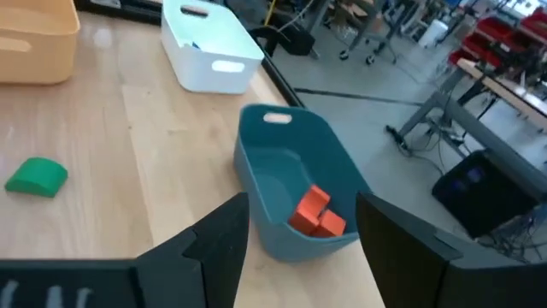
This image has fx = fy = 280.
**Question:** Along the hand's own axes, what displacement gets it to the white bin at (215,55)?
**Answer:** Left: 10.0 cm / up: 5.2 cm / forward: 35.0 cm.

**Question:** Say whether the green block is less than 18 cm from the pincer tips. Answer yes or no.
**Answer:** No.

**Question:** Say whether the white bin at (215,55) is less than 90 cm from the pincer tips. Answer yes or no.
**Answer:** Yes.

